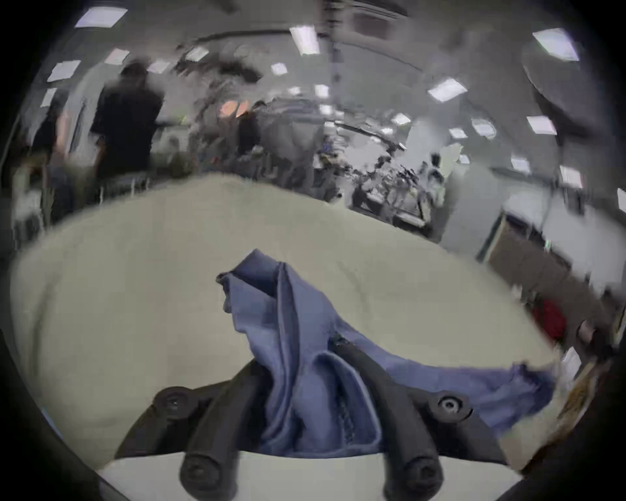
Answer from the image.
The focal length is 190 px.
What is the depth value of the spot at x=201, y=170?
a) 1.165 m b) 3.544 m c) 2.032 m d) 6.182 m
=> a
If you measured from the camera, would the spot at x=235, y=235 or the spot at x=337, y=124 be closer?
a) the spot at x=337, y=124 b) the spot at x=235, y=235
=> b
how far between the spot at x=235, y=364 and the spot at x=337, y=124
a) 8.046 m b) 13.068 m c) 3.050 m d) 4.954 m
=> a
How far does the spot at x=172, y=338 lie from the point of view of this shot?
a) 0.773 m b) 0.163 m c) 0.460 m d) 0.274 m
=> b
What's the depth of the spot at x=416, y=134 in this frame?
a) 7.685 m b) 4.411 m
=> b
Work out whether the spot at x=235, y=364 or the spot at x=305, y=87 is the more distant one.
a) the spot at x=235, y=364 b) the spot at x=305, y=87
=> b
Measure the straight-line distance from the spot at x=416, y=134 to the spot at x=235, y=235.
a) 10.499 m b) 6.297 m
=> b
